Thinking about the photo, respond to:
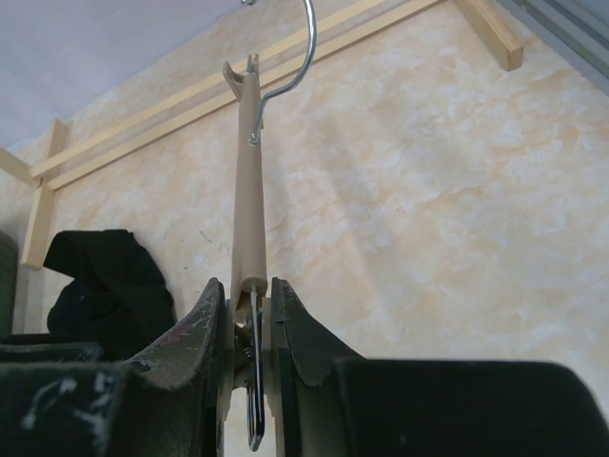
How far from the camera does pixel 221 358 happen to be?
0.091 m

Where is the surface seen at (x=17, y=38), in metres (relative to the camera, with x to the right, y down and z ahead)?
(-0.418, -0.277, 0.559)

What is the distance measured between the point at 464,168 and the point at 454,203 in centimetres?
3.4

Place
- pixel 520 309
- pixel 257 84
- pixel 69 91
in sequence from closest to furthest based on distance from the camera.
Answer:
1. pixel 257 84
2. pixel 520 309
3. pixel 69 91

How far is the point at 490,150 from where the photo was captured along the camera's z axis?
36.4cm

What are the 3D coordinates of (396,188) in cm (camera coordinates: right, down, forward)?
(8.2, -3.6, 37.9)

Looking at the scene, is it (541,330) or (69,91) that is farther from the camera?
(69,91)

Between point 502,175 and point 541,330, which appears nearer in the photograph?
point 541,330

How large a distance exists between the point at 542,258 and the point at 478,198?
6.7 cm

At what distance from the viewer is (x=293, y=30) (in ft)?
1.779

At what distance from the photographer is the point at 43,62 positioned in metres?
0.594

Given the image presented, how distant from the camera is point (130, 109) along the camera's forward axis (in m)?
0.604

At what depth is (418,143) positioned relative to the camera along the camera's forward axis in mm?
393

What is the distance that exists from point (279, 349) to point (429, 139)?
13.59 inches

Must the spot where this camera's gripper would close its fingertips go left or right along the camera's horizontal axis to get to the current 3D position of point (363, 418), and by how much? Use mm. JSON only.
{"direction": "right", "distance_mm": 23}

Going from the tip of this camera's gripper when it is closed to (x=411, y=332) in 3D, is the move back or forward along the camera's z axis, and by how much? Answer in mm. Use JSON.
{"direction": "forward", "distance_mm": 170}

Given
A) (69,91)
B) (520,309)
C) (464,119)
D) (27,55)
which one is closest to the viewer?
(520,309)

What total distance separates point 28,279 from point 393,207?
1.554 ft

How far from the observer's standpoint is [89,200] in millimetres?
538

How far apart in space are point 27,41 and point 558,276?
71.2cm

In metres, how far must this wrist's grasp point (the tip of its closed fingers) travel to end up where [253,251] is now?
0.015

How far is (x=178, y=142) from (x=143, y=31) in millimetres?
220

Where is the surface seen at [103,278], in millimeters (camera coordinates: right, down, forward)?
(-199, 49, 388)

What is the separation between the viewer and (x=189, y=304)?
40.2 centimetres

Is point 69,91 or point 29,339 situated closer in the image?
point 29,339

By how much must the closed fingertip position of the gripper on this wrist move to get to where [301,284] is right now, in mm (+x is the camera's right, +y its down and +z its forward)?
(14, 28, 221)

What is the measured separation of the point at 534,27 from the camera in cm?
41.0
